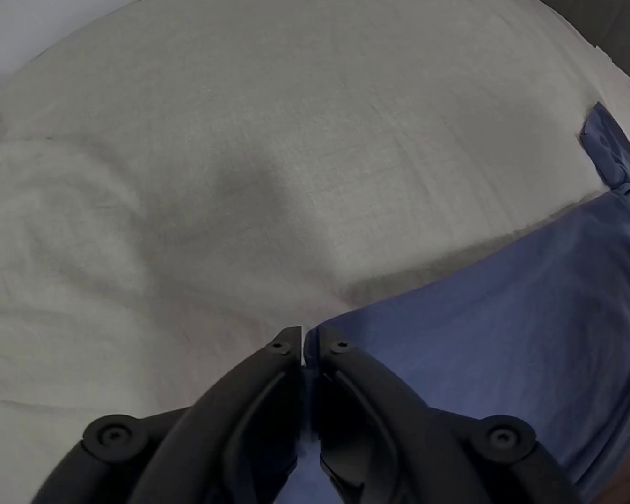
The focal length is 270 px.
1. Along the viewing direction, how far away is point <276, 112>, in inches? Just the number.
7.8
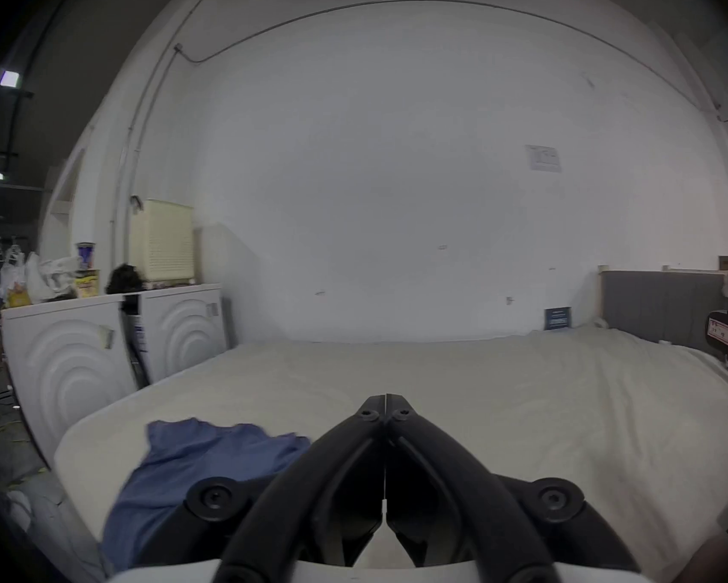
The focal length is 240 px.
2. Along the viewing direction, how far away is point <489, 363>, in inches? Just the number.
29.9
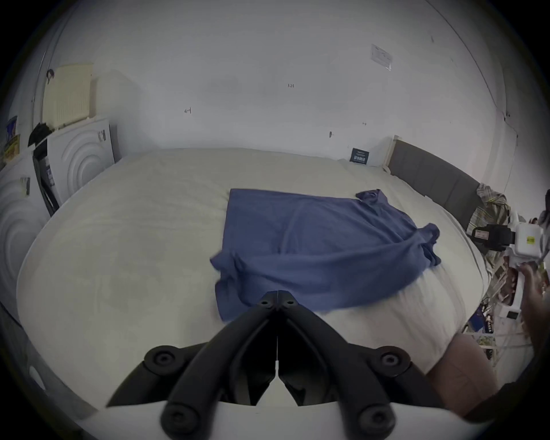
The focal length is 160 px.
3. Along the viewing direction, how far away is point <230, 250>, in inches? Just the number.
11.2
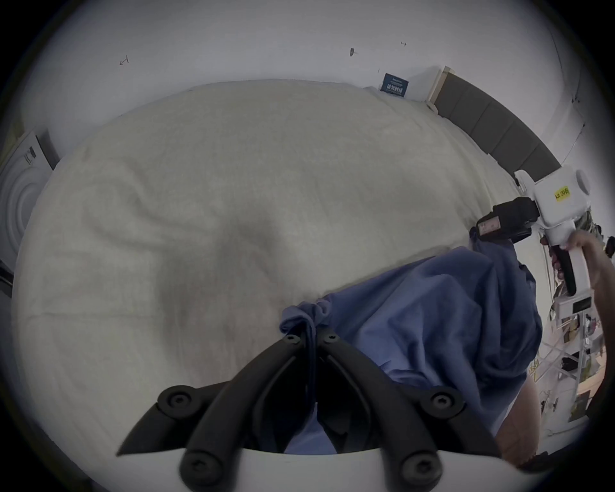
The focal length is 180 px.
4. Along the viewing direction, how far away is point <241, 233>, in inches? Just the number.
6.1
